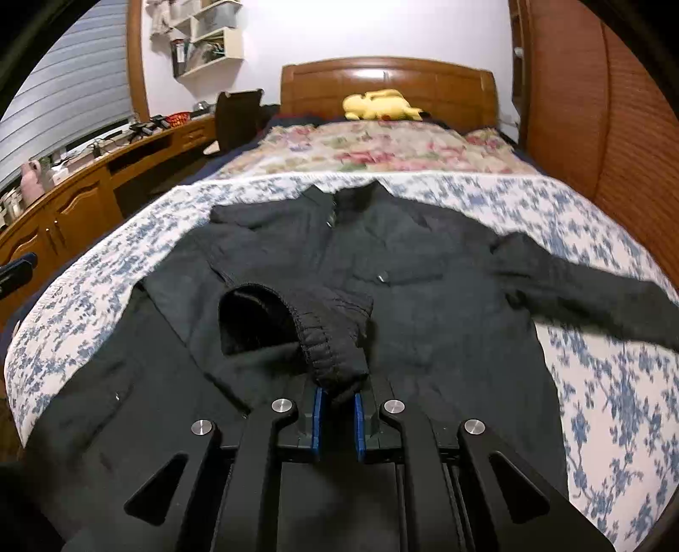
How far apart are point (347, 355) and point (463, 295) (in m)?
0.225

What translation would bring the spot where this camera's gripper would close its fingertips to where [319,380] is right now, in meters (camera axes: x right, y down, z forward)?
(-0.010, -0.003, -0.036)

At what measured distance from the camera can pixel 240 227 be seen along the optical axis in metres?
0.403

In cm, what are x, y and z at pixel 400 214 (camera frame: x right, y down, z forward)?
(9.3, -12.1, 40.2)

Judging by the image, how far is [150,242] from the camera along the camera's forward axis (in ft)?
1.471

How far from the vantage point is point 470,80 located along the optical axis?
1.151 m

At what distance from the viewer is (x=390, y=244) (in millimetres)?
356

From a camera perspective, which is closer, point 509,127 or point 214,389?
point 214,389

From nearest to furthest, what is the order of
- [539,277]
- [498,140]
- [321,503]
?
[321,503] < [539,277] < [498,140]

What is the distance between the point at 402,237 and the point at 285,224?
0.183 m

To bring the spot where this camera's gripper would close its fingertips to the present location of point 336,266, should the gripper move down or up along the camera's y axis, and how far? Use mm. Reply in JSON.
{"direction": "up", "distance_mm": 65}

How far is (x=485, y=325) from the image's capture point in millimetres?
240

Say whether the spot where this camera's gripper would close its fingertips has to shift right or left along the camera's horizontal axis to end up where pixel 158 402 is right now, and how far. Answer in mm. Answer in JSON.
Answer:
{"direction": "left", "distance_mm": 160}

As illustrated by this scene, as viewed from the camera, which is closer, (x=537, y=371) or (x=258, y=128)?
(x=537, y=371)

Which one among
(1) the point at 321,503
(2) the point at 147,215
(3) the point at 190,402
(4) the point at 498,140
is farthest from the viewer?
(4) the point at 498,140

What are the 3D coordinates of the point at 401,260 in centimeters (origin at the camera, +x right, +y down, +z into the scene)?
(7.5, -3.6, 32.9)

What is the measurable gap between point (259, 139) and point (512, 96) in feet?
5.620

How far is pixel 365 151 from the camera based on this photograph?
34.44 inches

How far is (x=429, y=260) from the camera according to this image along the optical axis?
0.323 metres

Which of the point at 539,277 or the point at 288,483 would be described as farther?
the point at 539,277

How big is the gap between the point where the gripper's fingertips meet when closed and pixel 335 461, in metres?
0.085

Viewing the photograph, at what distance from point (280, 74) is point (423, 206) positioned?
1.850 metres

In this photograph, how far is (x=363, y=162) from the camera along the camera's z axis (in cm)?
75.3

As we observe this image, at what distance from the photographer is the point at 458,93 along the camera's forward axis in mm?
1217

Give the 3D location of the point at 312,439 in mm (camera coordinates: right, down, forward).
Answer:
(-9, 44, 68)

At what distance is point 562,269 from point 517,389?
0.210 metres

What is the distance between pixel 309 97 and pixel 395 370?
1.866 metres
